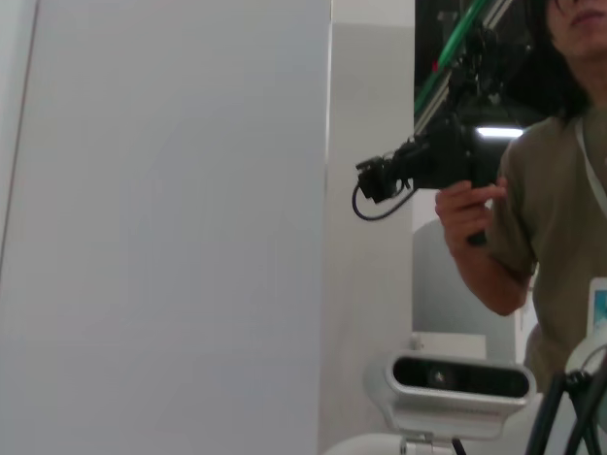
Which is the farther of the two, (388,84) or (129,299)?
(388,84)

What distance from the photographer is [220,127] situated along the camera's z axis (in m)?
0.72

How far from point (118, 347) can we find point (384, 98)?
50.42 inches

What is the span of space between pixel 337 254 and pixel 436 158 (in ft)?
2.84

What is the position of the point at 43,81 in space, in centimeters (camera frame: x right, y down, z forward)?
(-31.3, -17.7, 71.8)

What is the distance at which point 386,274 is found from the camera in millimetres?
1639

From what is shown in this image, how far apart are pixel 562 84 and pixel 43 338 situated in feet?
2.87

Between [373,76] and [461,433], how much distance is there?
1541mm

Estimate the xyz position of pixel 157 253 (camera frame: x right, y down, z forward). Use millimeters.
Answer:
(-171, 31, 693)

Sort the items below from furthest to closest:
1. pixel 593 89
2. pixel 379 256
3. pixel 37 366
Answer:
pixel 379 256 → pixel 593 89 → pixel 37 366

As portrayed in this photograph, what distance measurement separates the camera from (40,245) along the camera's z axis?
2.260 feet

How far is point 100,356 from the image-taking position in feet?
2.22

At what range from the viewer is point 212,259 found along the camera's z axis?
2.278 feet

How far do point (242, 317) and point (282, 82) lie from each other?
29.1cm

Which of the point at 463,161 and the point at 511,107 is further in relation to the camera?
the point at 511,107

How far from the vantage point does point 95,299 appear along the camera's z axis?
684mm

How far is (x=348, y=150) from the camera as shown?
172.5cm

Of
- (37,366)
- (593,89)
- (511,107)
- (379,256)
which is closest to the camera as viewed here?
(37,366)

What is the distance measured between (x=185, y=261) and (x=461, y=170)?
1.250 feet

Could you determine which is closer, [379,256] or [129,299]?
[129,299]

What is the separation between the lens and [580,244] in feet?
2.96

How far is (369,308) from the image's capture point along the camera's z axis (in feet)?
5.32

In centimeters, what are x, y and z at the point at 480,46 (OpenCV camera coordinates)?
(32.5, -33.5, 110.1)
